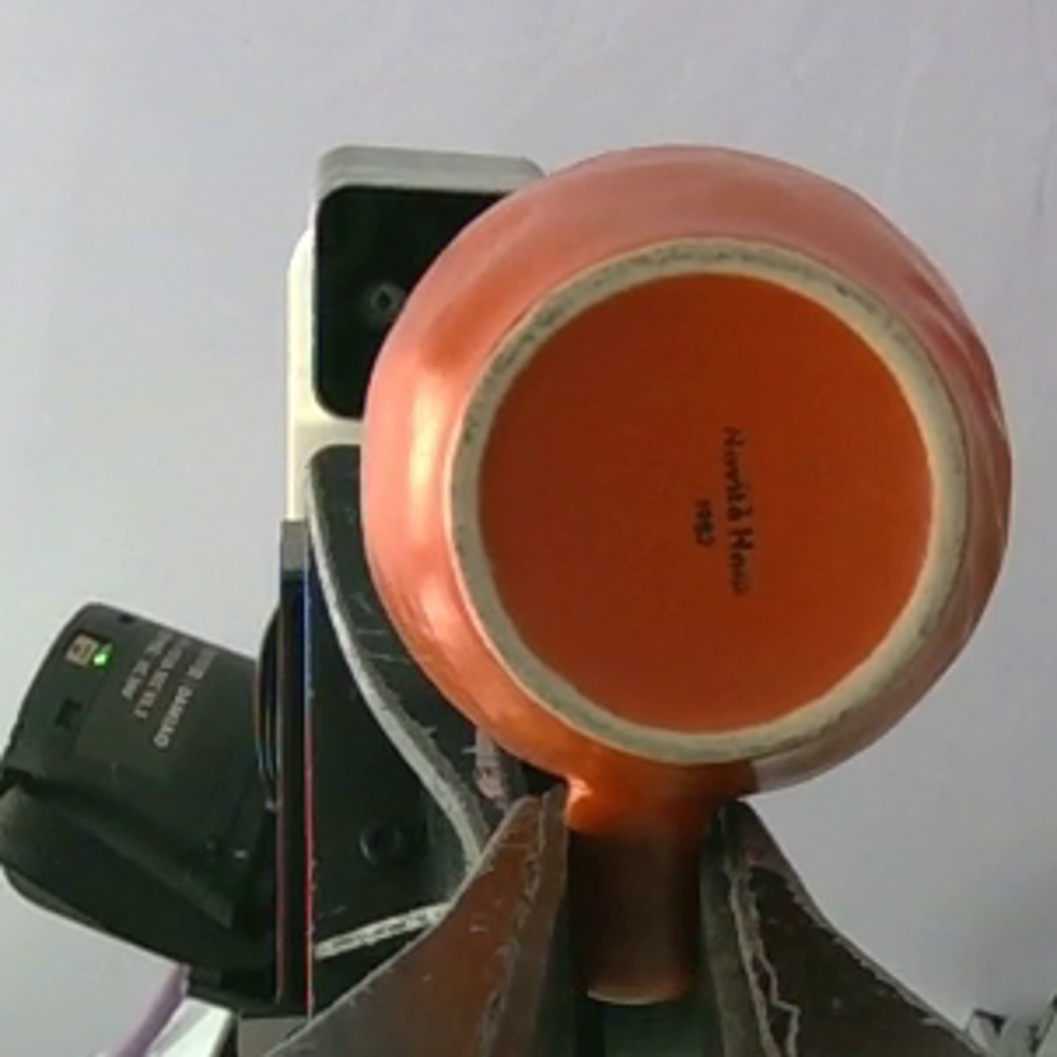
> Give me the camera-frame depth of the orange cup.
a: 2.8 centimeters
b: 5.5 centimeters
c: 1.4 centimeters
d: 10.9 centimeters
d
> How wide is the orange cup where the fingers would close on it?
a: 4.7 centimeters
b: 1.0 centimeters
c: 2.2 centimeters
a
